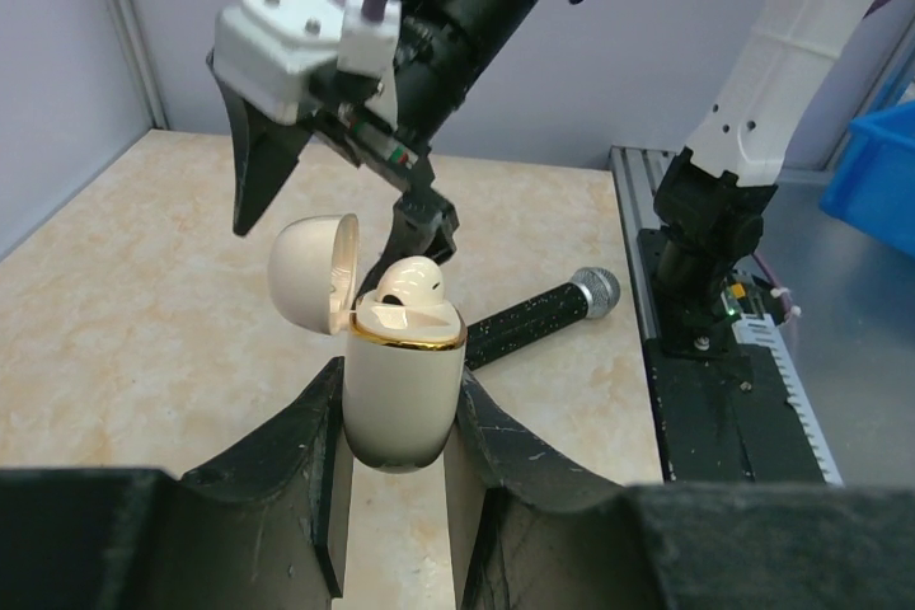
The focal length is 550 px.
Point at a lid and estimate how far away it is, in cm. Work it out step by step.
Position in the image: (314, 248)
Endpoints: (313, 217), (313, 331)
Size in pixels = 331 - 217 = 114 px
Actual size ≈ 2.0 cm
Distance from the camera = focal length × actual size / size in pixels = 550 × 2.0 / 114 = 9.6 cm
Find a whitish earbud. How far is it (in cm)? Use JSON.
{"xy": [412, 282], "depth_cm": 10.5}
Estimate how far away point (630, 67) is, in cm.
73.6
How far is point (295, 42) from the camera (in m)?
0.189
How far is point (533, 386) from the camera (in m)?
0.493
